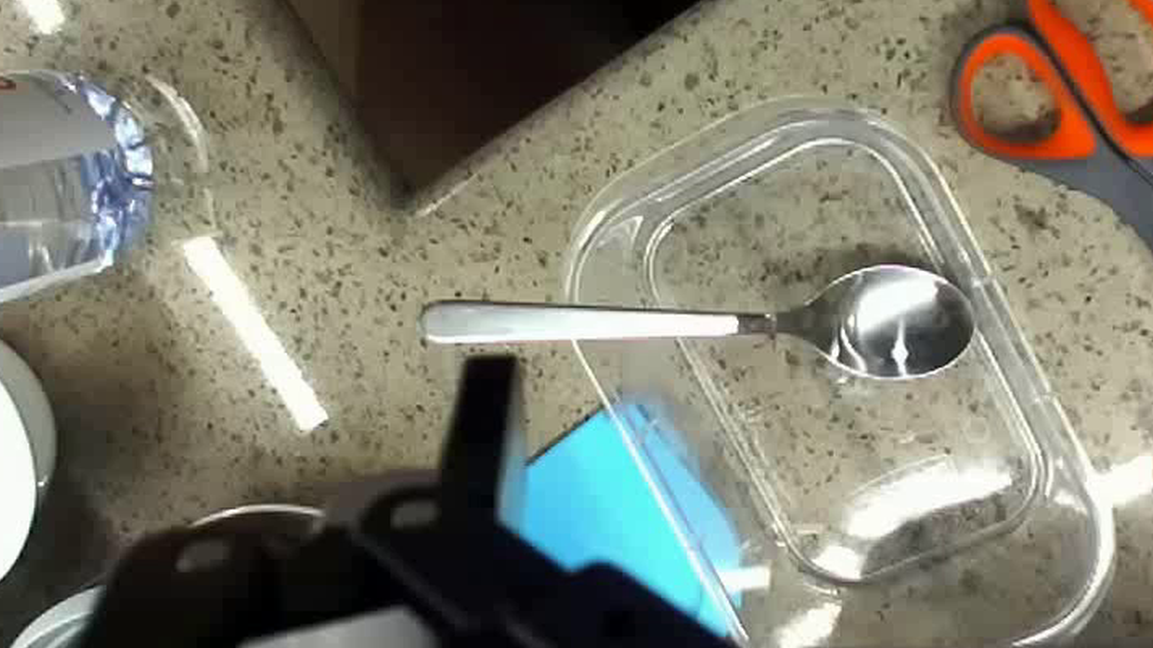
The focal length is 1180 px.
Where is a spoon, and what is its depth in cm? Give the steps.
Position in the image: (884, 318)
Edge pixels: (421, 321), (971, 321)
Size in the image = 971 - 421 = 550 px
Actual size ~ 18.0 cm
Depth = focal length * actual size / size in the image = 1180 * 18.0 / 550 = 38.6 cm
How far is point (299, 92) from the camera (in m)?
0.449
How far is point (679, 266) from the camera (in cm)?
42.9
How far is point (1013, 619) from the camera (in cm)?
42.0
